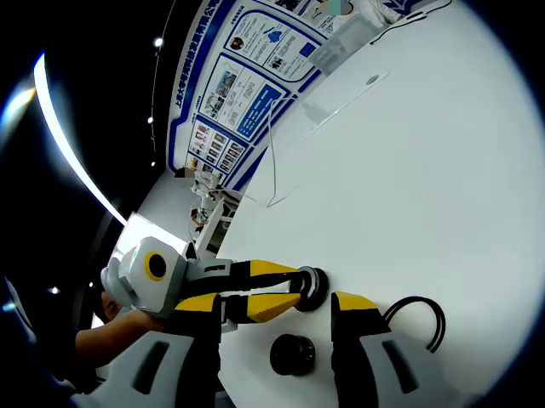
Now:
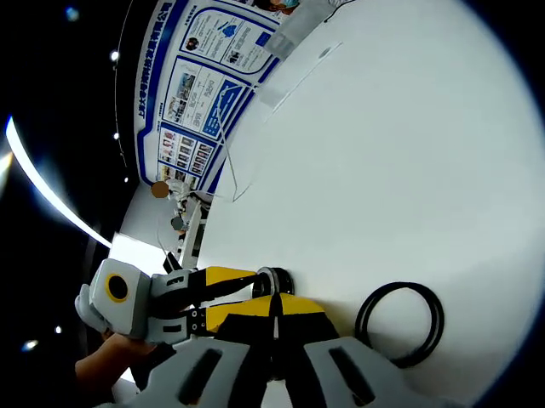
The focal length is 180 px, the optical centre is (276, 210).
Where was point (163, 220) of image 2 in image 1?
[183, 209]
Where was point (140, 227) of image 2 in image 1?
[158, 211]
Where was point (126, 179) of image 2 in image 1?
[153, 163]
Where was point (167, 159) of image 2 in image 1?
[197, 151]
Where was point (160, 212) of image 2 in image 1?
[180, 202]
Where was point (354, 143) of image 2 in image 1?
[396, 179]
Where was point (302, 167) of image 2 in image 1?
[346, 189]
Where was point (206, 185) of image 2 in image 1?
[232, 183]
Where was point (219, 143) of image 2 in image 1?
[251, 144]
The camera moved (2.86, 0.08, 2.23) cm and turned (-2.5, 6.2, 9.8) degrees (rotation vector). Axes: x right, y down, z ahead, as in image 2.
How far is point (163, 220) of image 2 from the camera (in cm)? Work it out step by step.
Same point in image 1: (183, 209)
Lens distortion: too large to triangulate
Depth ~ 364.2 cm
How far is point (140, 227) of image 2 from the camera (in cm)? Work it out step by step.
Same point in image 1: (158, 211)
Lens distortion: too large to triangulate
Depth ~ 330.1 cm
